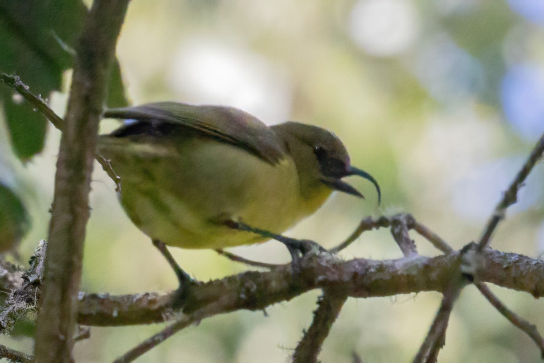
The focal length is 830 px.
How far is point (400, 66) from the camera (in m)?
0.291
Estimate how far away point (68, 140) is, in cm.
20.2
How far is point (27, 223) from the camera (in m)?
0.277
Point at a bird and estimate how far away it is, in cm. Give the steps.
Pixel: (221, 174)
Endpoints: (97, 152), (377, 184)
Span in the image = √((377 − 97)² + (184 − 152)²) = 282 px
Physical span ≈ 9.8 cm
Distance = focal length × physical span / span in the image = 830 × 9.8 / 282 = 28.8 cm
